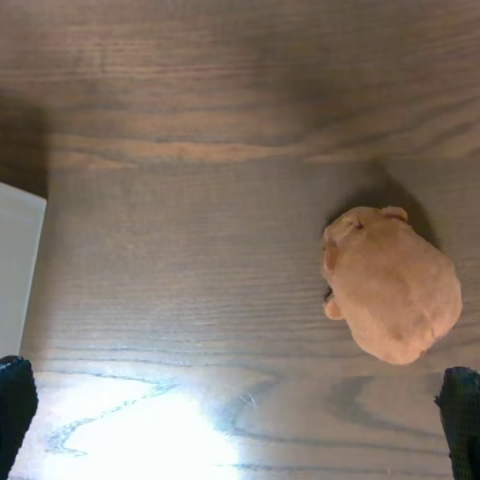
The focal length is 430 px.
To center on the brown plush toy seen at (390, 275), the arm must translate right.
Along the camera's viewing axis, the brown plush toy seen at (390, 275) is eleven inches out.
